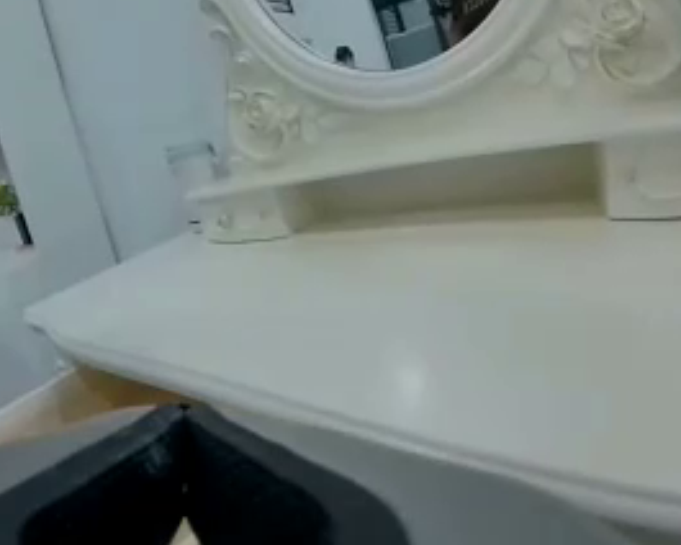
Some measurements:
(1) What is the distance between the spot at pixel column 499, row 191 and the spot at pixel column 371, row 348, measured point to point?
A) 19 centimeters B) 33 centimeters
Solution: B) 33 centimeters
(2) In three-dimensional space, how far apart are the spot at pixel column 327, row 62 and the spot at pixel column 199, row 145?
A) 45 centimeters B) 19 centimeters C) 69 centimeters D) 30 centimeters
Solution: D) 30 centimeters
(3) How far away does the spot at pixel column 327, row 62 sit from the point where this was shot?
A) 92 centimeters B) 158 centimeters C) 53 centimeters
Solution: C) 53 centimeters
